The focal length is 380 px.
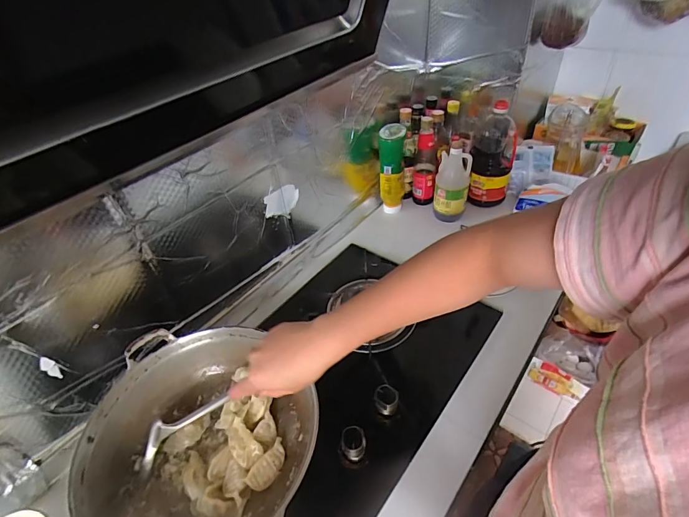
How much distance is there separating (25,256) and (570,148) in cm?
128.2

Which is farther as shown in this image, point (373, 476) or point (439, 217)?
point (439, 217)

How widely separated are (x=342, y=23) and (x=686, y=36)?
0.834 meters

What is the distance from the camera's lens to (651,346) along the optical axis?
217 millimetres

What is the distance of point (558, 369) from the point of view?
1327 mm

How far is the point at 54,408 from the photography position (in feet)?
1.939

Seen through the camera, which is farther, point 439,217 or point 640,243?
point 439,217

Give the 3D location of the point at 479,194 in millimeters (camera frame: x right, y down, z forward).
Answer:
(368, -175, 1041)

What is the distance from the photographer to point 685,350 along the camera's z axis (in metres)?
0.199

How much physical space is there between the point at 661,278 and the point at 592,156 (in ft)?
3.289

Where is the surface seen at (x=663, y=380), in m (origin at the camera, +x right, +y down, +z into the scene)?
(0.169, 0.065, 0.203)

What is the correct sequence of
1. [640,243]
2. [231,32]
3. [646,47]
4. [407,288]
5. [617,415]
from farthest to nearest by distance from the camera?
[231,32], [646,47], [407,288], [640,243], [617,415]

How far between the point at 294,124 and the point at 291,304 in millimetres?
474

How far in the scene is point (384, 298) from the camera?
1.341ft

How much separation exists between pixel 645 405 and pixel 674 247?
93mm

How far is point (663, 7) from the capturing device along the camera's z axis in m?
0.845

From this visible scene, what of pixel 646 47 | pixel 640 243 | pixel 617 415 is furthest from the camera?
pixel 646 47

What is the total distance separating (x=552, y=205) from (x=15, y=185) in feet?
2.893

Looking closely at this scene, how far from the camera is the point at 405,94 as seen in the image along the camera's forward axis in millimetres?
1066

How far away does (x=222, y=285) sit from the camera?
810 millimetres

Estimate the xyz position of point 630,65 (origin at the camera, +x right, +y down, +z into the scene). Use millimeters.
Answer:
(714, -482, 958)

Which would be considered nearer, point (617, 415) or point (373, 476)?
point (617, 415)

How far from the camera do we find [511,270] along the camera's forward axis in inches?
14.82
